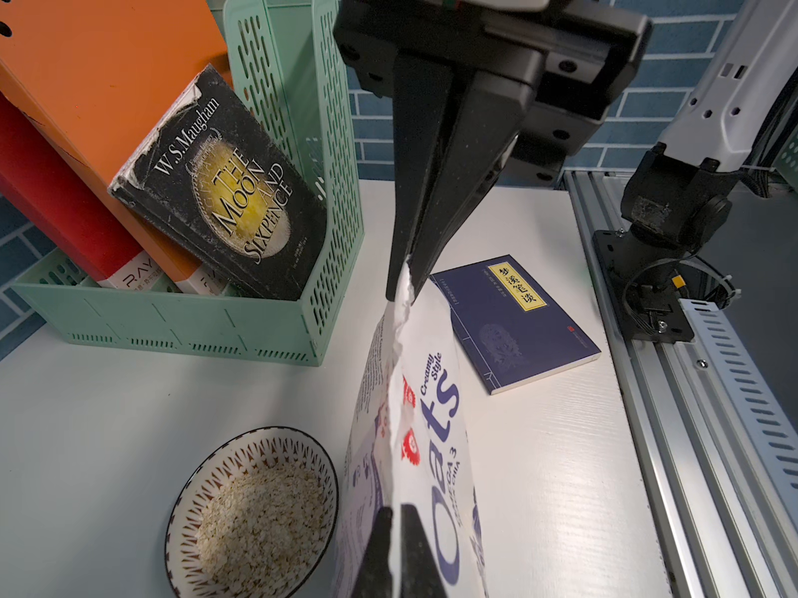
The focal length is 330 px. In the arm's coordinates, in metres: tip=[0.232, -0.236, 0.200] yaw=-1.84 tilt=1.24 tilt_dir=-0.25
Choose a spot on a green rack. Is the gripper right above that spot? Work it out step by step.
Green rack: at (146, 320)
Going straight down, the gripper lands: below the image
Error right in the image ~ -0.269 m
Error up in the image ~ 0.213 m
Image right, in the arm's axes = (cos(yaw), sin(yaw)) = (cos(-1.84), sin(-1.84)) = (-0.266, -0.964)
Image up, in the arm's axes = (-sin(yaw), cos(yaw)) = (0.964, -0.266)
Move = error right * image right + error up * image up = -0.269 * (-0.266, -0.964) + 0.213 * (0.964, -0.266) = (0.277, 0.203) m
Goal = tip + move = (0.232, -0.236) + (0.277, 0.203) = (0.509, -0.033) m
Distance to move = sqrt(0.277**2 + 0.203**2) = 0.343 m
Lined up (within 0.02 m)? 0.343 >= 0.02, so no
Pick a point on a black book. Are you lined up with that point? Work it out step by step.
Black book: at (206, 179)
Going straight down, the gripper lands: below the image
Error right in the image ~ -0.163 m
Error up in the image ~ 0.249 m
Image right, in the arm's axes = (cos(yaw), sin(yaw)) = (cos(-1.84), sin(-1.84)) = (-0.266, -0.964)
Image up, in the arm's axes = (-sin(yaw), cos(yaw)) = (0.964, -0.266)
Move = error right * image right + error up * image up = -0.163 * (-0.266, -0.964) + 0.249 * (0.964, -0.266) = (0.283, 0.091) m
Goal = tip + move = (0.232, -0.236) + (0.283, 0.091) = (0.515, -0.145) m
Distance to move = sqrt(0.283**2 + 0.091**2) = 0.297 m
Lined up (within 0.02 m)? 0.297 >= 0.02, so no
